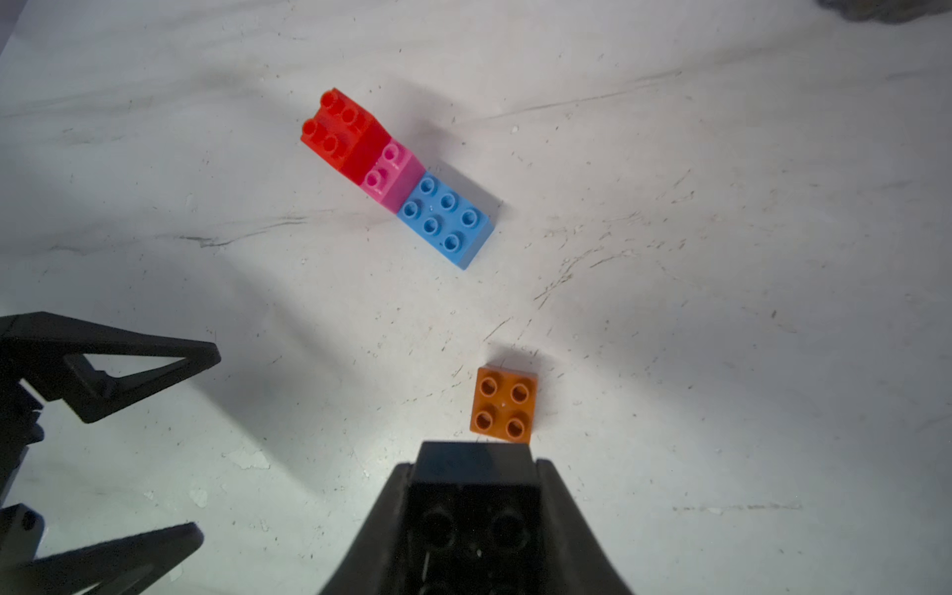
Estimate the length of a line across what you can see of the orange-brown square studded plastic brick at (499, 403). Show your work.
Physical size ≈ 3.2 cm
Edges: (474, 400), (534, 408)
Apparent size = √((534 - 474)² + (408 - 400)²) = 61 px
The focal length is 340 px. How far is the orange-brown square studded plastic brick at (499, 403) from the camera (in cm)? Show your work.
Distance from the camera = focal length × physical size / apparent size = 340 × 3.2 / 61 = 17.8 cm
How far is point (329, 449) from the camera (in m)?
0.214
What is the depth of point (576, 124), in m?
0.202
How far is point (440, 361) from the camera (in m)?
0.204
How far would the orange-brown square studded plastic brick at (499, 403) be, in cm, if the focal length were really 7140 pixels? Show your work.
Distance from the camera = focal length × physical size / apparent size = 7140 × 3.2 / 61 = 374.6 cm
